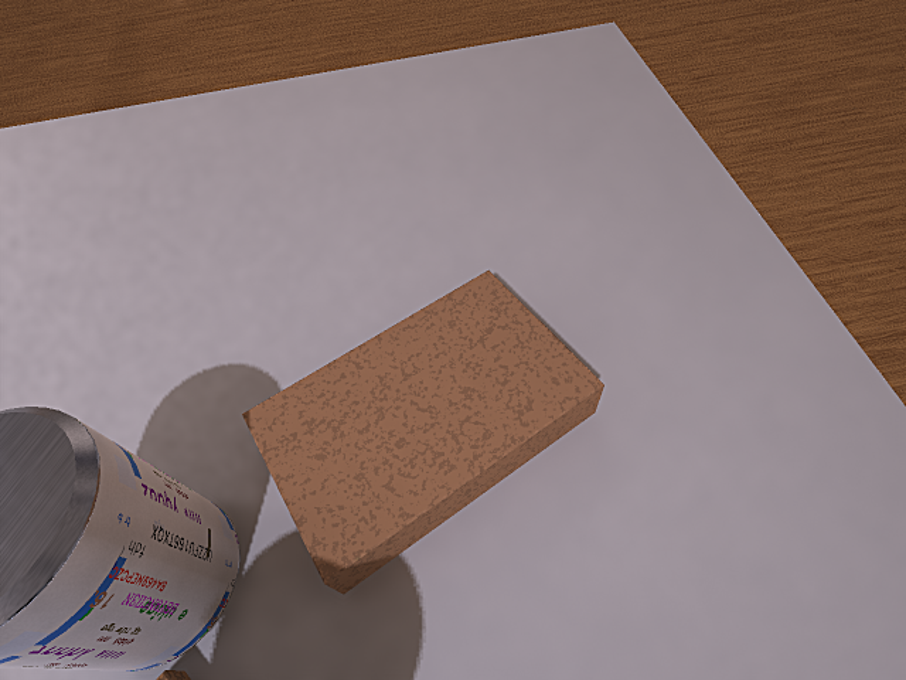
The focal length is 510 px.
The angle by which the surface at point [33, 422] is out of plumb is 89 degrees.
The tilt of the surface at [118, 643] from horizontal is 90 degrees.
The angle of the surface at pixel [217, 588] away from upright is 0 degrees.
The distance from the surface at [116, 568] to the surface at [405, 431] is 12 cm.
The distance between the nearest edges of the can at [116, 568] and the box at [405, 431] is 3 cm.
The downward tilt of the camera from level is 56 degrees.
